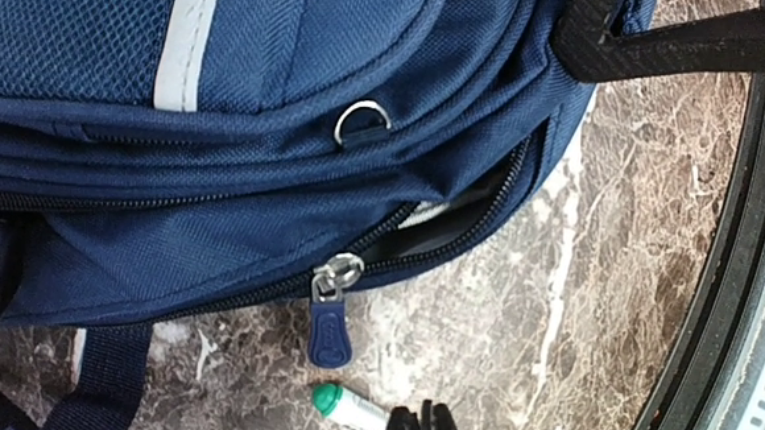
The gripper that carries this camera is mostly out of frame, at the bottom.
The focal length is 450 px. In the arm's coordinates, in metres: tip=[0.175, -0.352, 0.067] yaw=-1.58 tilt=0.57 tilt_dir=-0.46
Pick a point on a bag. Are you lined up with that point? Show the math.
Bag: at (285, 85)
Spot straight below the gripper: (376, 357)
Gap right in the image ~ -0.029 m
Gap up in the image ~ 0.070 m
Image right, in the arm's axes = (cos(yaw), sin(yaw)) = (cos(-1.58), sin(-1.58)) = (-0.009, -1.000)
Image up, in the arm's axes = (-sin(yaw), cos(yaw)) = (1.000, -0.009)
Move = gap right * image right + gap up * image up = -0.029 * (-0.009, -1.000) + 0.070 * (1.000, -0.009) = (0.070, 0.028) m
Goal = tip + move = (0.175, -0.352) + (0.070, 0.028) = (0.245, -0.324) m
Length of the move = sqrt(0.070**2 + 0.028**2) = 0.075 m
Lined up (within 0.02 m)? 0.075 >= 0.02, so no
